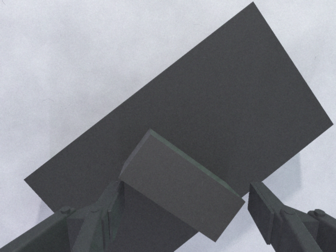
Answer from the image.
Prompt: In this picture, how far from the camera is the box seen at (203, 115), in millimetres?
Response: Roughly 165 mm.

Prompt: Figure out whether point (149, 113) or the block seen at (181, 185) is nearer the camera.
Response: The block seen at (181, 185) is nearer.

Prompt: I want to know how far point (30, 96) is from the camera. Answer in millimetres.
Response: It's roughly 193 mm from the lens.

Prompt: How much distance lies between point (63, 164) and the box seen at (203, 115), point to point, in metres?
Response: About 0.11 m.

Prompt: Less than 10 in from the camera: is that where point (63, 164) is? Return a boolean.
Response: True

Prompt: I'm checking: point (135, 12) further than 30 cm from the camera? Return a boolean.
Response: False

